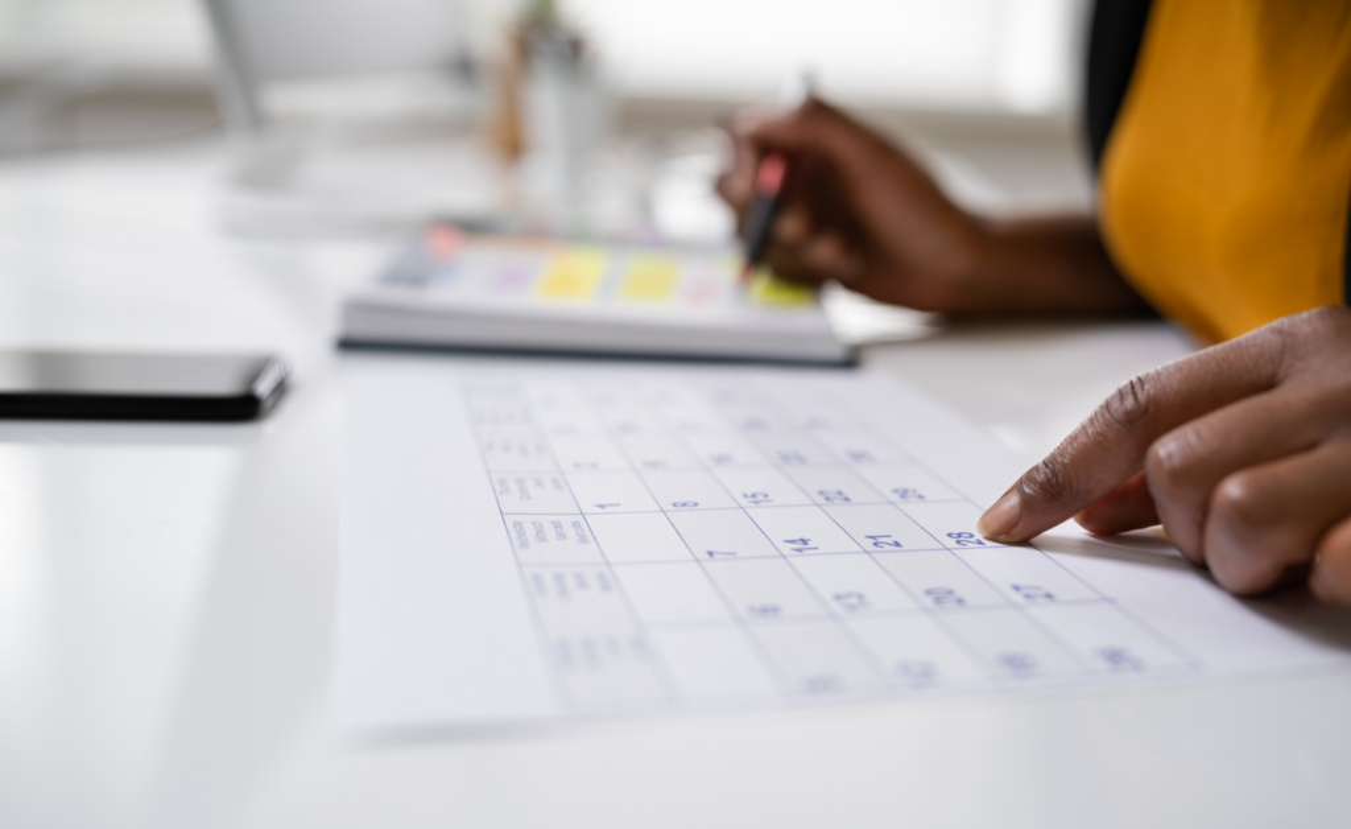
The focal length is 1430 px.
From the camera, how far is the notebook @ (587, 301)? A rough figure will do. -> about 23 inches
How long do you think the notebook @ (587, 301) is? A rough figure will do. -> about 7 inches
